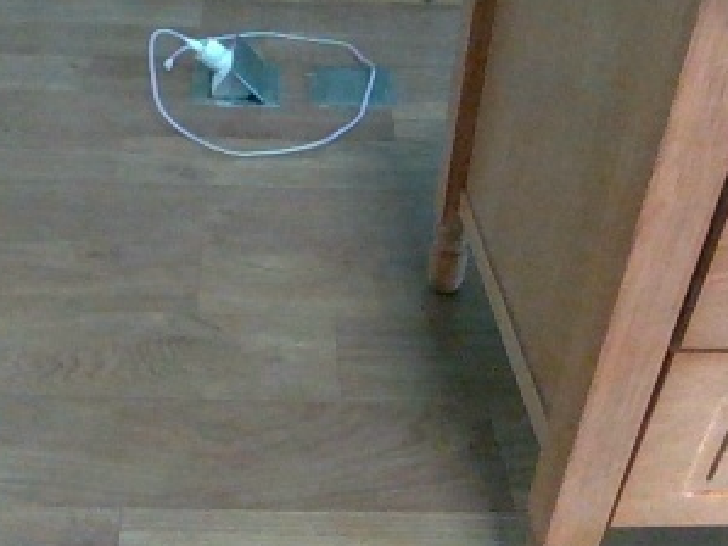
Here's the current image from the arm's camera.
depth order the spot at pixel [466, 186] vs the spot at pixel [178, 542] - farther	the spot at pixel [466, 186]
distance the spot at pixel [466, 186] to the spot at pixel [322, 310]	18 centimeters
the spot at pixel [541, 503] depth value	64 centimeters
